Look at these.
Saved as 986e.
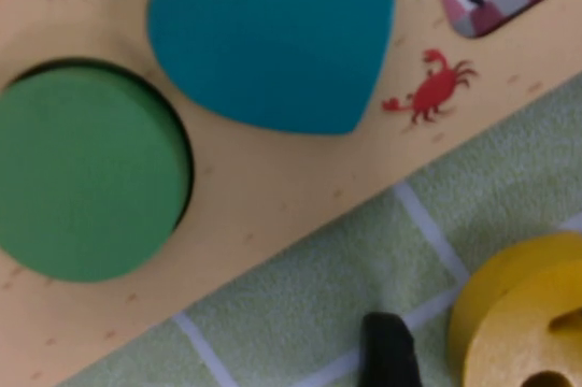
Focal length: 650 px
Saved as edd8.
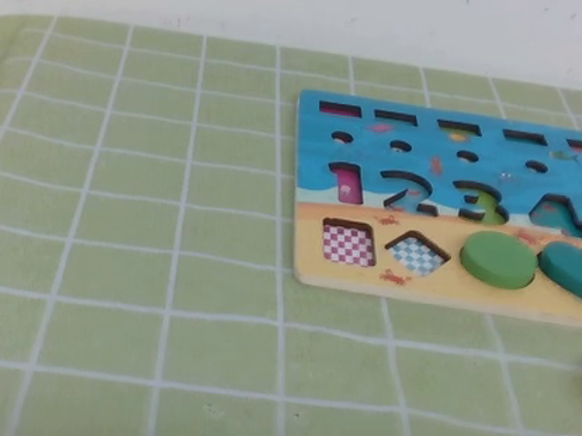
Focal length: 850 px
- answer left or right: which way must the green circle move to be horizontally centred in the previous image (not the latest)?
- Right.
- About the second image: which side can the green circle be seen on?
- Right.
